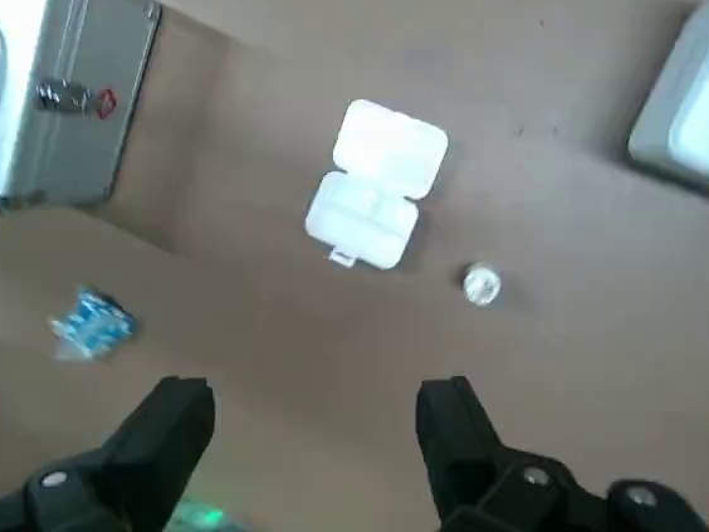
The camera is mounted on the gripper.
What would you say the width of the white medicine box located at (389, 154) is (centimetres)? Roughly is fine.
I'd put it at 10cm.

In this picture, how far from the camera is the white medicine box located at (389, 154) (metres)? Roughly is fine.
Approximately 0.50m.

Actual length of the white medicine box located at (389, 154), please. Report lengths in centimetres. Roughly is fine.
About 17cm, I think.

